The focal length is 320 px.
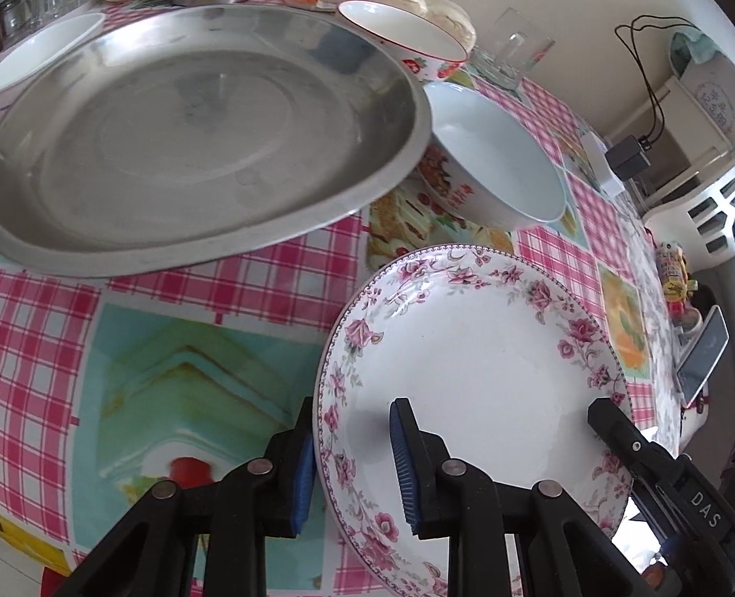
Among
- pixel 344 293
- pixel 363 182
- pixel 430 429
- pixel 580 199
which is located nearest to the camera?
pixel 363 182

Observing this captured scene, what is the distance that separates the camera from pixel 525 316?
0.573 feet

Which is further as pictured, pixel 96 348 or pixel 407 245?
pixel 407 245

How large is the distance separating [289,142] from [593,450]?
9.53 inches

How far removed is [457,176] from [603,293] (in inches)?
9.07

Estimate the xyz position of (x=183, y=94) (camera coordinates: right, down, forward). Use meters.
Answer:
(-0.105, -0.122, 0.137)

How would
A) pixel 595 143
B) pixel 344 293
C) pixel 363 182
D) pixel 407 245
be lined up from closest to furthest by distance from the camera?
pixel 363 182, pixel 344 293, pixel 407 245, pixel 595 143

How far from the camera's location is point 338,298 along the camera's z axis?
15.7 centimetres

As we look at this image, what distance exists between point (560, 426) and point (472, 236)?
0.14m

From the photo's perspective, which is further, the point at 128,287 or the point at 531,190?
the point at 531,190

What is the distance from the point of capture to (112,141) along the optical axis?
11.2 centimetres

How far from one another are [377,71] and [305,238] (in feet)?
0.38

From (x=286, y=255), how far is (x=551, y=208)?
0.539 ft

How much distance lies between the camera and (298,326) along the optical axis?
0.15 meters

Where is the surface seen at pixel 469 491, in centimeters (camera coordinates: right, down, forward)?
(2.5, 4.6, 6.4)

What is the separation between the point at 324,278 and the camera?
0.521 feet

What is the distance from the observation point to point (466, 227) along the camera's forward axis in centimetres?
21.1

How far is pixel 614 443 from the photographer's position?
125 mm

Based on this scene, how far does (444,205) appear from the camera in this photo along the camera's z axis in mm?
186

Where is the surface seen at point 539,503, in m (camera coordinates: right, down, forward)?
(0.043, 0.049, 0.059)

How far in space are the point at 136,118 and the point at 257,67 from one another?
0.08 m

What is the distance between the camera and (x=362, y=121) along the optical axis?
16.3 centimetres

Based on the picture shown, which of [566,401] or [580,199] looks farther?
[580,199]
